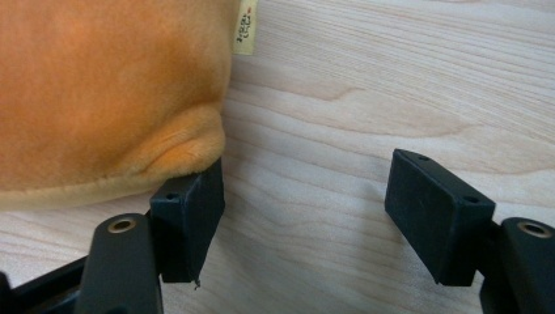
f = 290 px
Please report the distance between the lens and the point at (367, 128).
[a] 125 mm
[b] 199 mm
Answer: [a] 125 mm
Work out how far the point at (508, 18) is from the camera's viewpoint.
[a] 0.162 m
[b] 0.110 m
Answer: [a] 0.162 m
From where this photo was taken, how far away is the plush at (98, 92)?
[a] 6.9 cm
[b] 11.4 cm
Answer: [a] 6.9 cm
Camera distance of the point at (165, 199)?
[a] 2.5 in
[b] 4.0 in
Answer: [a] 2.5 in
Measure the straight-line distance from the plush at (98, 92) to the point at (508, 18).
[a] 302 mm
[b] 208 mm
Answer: [b] 208 mm
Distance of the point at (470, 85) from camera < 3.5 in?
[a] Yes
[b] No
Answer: [b] No
